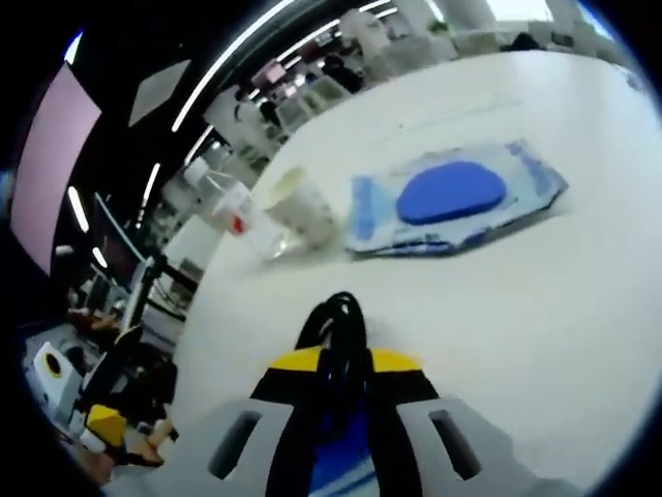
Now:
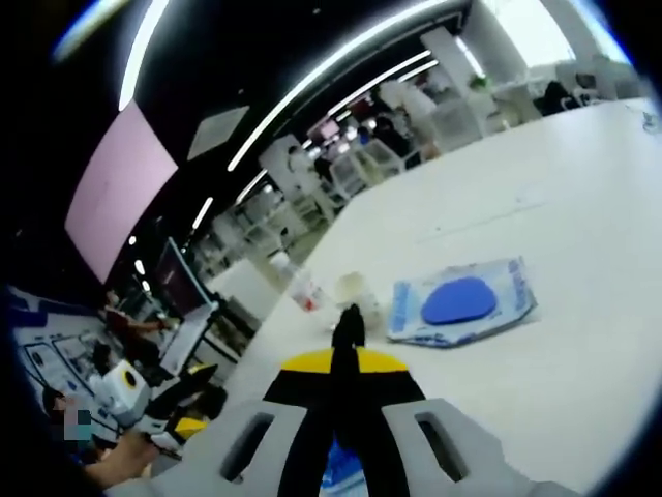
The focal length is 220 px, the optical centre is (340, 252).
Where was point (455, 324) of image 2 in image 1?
[454, 219]
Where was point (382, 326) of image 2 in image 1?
[340, 236]
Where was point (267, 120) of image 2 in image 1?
[210, 73]
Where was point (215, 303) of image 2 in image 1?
[150, 259]
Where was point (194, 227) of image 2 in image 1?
[145, 198]
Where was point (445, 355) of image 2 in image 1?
[447, 263]
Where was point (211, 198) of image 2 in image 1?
[158, 164]
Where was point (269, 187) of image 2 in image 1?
[216, 144]
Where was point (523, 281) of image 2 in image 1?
[538, 161]
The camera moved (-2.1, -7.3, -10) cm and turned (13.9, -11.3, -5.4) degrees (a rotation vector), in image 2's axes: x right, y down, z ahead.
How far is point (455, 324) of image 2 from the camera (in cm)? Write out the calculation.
Same point in image 1: (454, 219)
Lens distortion: too large to triangulate
Depth by eye ≈ 25.0 cm
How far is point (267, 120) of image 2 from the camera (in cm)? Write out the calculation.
Same point in image 1: (210, 73)
Lens distortion: too large to triangulate
Depth by eye ≈ 362.2 cm
